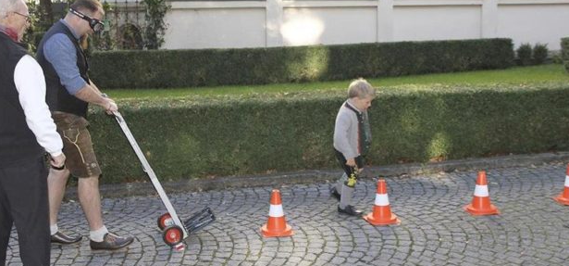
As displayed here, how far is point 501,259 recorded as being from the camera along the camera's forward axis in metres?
5.20

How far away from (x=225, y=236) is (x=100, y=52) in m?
11.1

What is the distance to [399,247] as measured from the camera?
5519mm

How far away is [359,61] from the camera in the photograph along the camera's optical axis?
16.9 meters

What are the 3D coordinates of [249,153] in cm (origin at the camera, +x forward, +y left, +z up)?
(780, 42, -24)

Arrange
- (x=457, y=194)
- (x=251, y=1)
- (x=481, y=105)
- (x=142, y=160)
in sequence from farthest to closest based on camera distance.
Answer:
(x=251, y=1), (x=481, y=105), (x=457, y=194), (x=142, y=160)

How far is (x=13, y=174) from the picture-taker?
409 centimetres

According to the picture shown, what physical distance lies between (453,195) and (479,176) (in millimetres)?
796

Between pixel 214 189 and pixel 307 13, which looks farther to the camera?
pixel 307 13

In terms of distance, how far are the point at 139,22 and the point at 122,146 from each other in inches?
445

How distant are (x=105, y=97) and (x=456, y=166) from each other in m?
4.79

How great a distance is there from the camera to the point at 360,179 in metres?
7.92

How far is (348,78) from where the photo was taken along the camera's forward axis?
667 inches

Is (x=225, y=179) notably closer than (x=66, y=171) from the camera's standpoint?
No

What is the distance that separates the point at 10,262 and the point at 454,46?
14.8 metres

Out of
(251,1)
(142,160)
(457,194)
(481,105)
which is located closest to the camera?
(142,160)

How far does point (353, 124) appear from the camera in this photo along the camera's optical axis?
6184mm

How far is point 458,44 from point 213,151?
12003 millimetres

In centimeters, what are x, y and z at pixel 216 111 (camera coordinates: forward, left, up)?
(767, 80, 25)

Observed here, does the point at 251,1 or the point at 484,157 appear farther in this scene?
the point at 251,1

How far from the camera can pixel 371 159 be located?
8187 millimetres

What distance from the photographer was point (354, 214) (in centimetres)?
632

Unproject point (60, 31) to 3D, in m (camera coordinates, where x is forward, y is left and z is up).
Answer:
(5.07, 1.73, 0.78)
